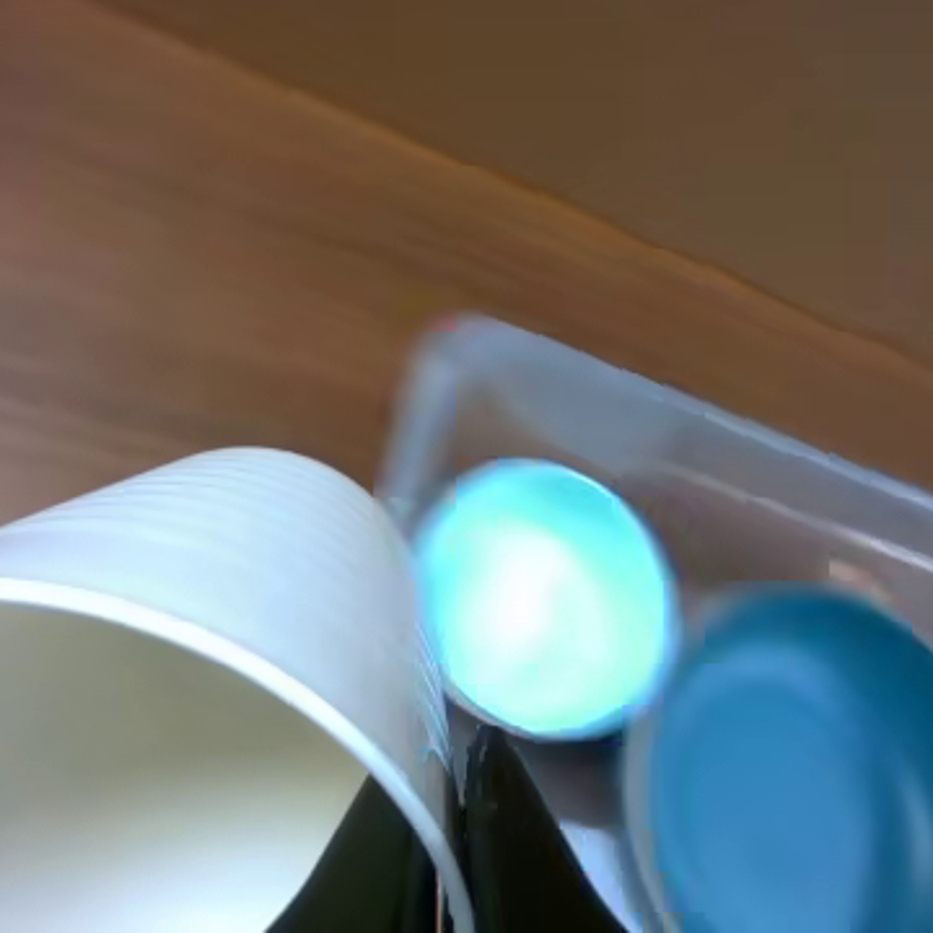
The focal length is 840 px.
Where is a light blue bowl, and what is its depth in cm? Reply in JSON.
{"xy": [540, 558], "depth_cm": 41.0}
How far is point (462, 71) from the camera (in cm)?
48.0
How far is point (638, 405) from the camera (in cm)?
34.3
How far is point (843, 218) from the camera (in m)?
0.514
